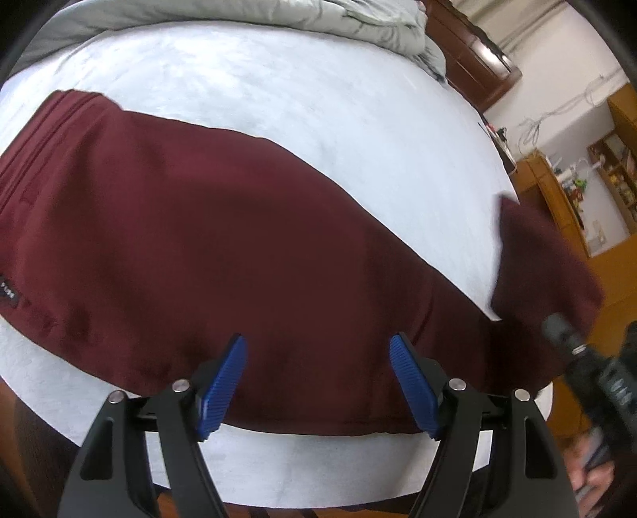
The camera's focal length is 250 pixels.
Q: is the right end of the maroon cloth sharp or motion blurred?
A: motion blurred
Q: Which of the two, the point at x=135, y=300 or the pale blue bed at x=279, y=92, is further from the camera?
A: the pale blue bed at x=279, y=92
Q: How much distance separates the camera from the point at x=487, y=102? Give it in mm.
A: 1245 mm
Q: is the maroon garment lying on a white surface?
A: yes, it is
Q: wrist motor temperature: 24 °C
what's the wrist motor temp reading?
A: The wrist motor is at 24 °C.
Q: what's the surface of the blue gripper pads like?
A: ridged, with fine lines
